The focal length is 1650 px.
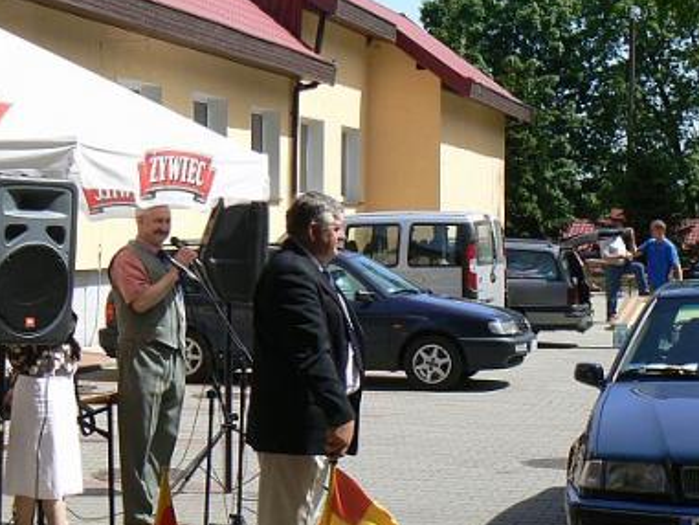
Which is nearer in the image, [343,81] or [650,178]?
[343,81]

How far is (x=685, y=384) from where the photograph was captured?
27.9 feet

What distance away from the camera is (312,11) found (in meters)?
29.0

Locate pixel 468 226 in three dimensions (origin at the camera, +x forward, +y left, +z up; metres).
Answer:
(21.97, -1.59, 0.48)

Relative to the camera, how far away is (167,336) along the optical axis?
29.9 ft

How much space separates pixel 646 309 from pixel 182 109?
45.8ft

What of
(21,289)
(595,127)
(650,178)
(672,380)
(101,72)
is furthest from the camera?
(595,127)

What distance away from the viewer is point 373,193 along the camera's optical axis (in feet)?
113

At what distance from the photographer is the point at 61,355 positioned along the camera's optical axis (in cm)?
818

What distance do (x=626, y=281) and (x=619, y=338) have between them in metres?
20.0

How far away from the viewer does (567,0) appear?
6670cm

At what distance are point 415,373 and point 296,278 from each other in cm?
1185

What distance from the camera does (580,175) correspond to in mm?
64773

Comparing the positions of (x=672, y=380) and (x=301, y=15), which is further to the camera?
(x=301, y=15)

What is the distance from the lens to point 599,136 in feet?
227

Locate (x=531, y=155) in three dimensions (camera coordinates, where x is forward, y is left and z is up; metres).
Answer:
(59.20, -6.50, 3.84)

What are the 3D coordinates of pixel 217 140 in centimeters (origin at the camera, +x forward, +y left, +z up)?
(880, 70, 65)

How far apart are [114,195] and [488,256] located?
14800 millimetres

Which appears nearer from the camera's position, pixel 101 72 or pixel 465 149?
pixel 101 72

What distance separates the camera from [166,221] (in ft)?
29.3

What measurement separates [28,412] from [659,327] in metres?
3.50

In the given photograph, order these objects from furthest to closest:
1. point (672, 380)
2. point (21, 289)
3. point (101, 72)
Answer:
point (101, 72)
point (672, 380)
point (21, 289)

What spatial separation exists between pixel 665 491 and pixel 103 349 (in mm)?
9717
